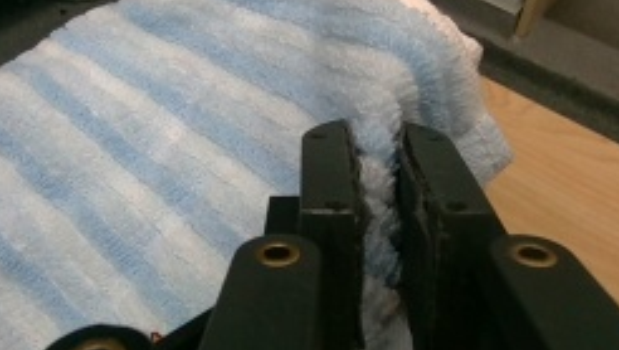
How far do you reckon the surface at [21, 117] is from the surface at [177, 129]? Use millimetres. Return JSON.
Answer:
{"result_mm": 43}
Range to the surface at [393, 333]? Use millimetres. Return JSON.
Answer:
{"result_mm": 96}
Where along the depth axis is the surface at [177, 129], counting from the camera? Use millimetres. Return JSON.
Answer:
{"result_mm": 140}
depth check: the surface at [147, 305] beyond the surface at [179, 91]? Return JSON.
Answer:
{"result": false}
